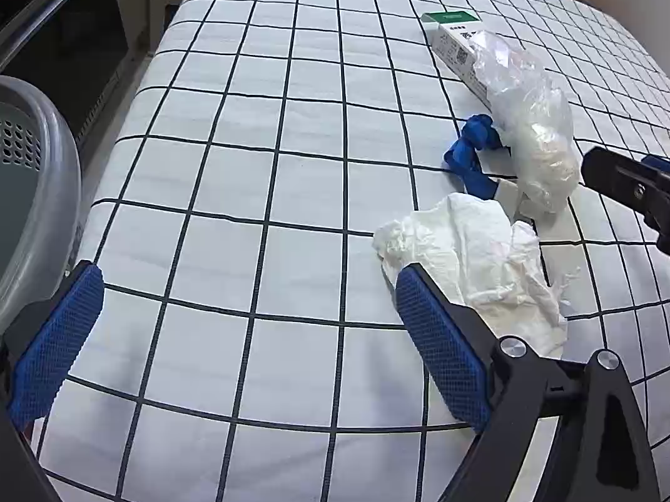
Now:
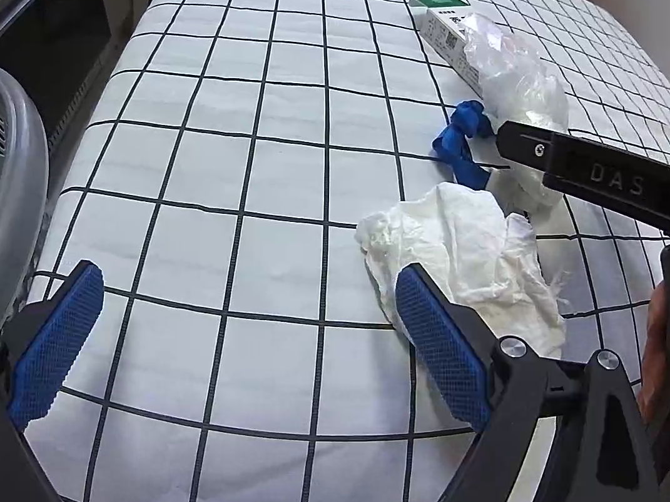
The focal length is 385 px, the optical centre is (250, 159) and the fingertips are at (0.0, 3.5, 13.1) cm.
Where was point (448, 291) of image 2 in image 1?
[456, 293]
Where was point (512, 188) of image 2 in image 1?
[518, 197]
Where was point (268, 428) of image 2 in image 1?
[291, 421]
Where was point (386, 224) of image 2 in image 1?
[400, 232]
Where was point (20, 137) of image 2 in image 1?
[54, 151]
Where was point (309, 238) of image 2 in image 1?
[329, 246]
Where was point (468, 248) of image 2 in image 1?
[476, 254]
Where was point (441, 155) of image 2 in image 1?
[453, 167]
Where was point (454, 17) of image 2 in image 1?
[464, 33]
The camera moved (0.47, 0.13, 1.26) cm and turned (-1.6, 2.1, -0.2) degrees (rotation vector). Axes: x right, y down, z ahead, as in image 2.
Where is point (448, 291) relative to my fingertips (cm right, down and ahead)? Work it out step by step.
Same point in image 1: (456, 293)
Lens distortion: too large to triangulate
Depth by eye ≈ 12.8 cm
Right of the camera ≈ 7.6 cm
Down from the camera ≈ 5.1 cm
From the fingertips = (right, down, depth) − fingertips = (7.6, 5.1, 12.8) − (0.0, 3.5, 13.1) = (7.6, 1.6, -0.3) cm
Between the fingers? no
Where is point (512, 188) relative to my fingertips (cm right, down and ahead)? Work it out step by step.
Same point in image 1: (518, 197)
Lens distortion: too large to triangulate
Depth by eye ≈ 16.6 cm
Right of the camera ≈ 13.6 cm
Down from the camera ≈ 1.5 cm
From the fingertips = (right, down, depth) − fingertips = (13.6, 1.5, 16.6) − (0.0, 3.5, 13.1) = (13.6, -2.0, 3.5) cm
Between the fingers? no
